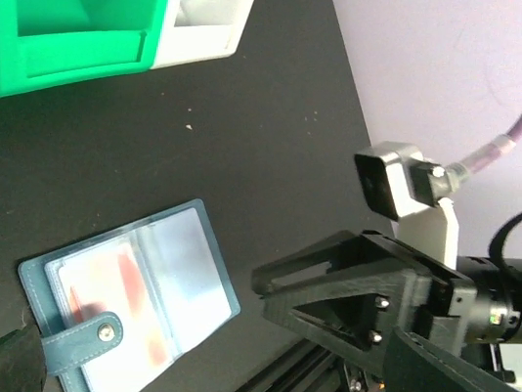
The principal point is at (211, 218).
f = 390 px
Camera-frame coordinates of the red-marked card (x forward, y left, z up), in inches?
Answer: (9.2, 2.7, -1.5)
